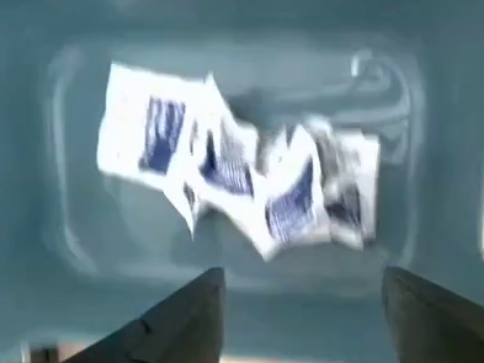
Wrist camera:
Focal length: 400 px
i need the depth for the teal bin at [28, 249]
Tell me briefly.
Maybe 19.0 cm.
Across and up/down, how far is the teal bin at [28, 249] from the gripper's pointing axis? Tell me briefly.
Move 12.4 cm left and 2.7 cm down.
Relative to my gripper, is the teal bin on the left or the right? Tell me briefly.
Pretty sure it's left.
